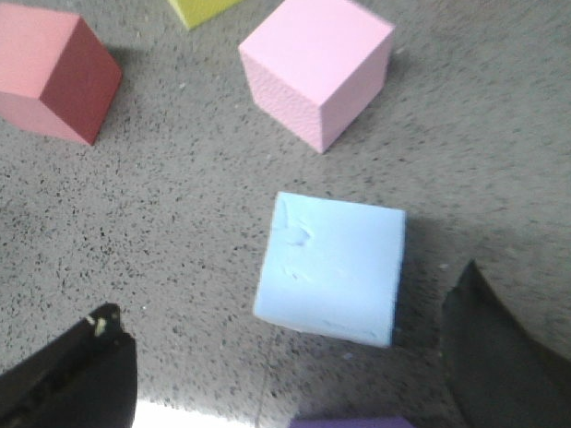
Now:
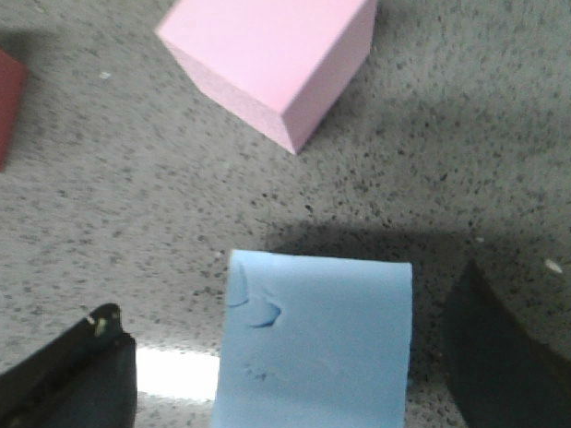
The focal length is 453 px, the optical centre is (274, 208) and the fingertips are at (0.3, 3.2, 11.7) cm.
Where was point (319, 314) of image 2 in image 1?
[337, 239]
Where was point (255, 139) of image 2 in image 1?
[292, 140]
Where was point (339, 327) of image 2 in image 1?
[350, 248]
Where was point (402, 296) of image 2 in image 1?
[395, 231]
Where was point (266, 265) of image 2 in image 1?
[302, 204]
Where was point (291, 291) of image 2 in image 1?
[318, 222]
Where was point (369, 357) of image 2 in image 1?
[370, 268]
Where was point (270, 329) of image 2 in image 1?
[302, 247]
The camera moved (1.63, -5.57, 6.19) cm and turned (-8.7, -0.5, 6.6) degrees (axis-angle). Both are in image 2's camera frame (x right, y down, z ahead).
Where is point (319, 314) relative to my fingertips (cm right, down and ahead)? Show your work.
Match in image 1: (337, 239)
Lens distortion: small
With the camera's turn undone = (337, 239) rotated by (8.7, 0.5, -6.6) degrees = (340, 163)
Parallax in y = 163 − 314 = -151 px
Pixels from centre = 163 − 208 = -45 px
Depth = (focal length × move down − pixels from centre × move ahead) ÷ parallax = (453 × (-5.57) − (-45) × 6.19) ÷ (-151) = (-2523.21 − (-278.55)) ÷ (-151) = -2244.66 ÷ (-151) = 14.9 cm
Right of the camera = (x − centre x) × depth ÷ focal length = (319 − 274) × 14.9 ÷ 453 = 1.5 cm
Down from the camera = (y − centre y) × depth ÷ focal length = (314 − 208) × 14.9 ÷ 453 = 3.5 cm
Offset = (right, down, depth) − fingertips = (1.5, 3.5, 14.9) − (0.3, 3.2, 11.7) = (1.2, 0.3, 3.2) cm
Between the fingers? no
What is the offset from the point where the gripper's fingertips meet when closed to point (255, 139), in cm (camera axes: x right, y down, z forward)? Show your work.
Match in image 1: (292, 140)
Lens distortion: small
With the camera's turn undone = (292, 140) rotated by (8.7, 0.5, -6.6) degrees = (284, 66)
Parallax in y = 66 − 139 = -73 px
Pixels from centre = 66 − 208 = -142 px
Depth = (focal length × move down − pixels from centre × move ahead) ÷ parallax = (453 × (-5.57) − (-142) × 6.19) ÷ (-73) = (-2523.21 − (-878.98)) ÷ (-73) = -1644.23 ÷ (-73) = 22.5 cm
Right of the camera = (x − centre x) × depth ÷ focal length = (255 − 274) × 22.5 ÷ 453 = -0.9 cm
Down from the camera = (y − centre y) × depth ÷ focal length = (139 − 208) × 22.5 ÷ 453 = -3.4 cm
Offset = (right, down, depth) − fingertips = (-0.9, -3.4, 22.5) − (0.3, 3.2, 11.7) = (-1.2, -6.6, 10.8) cm
Between the fingers? no
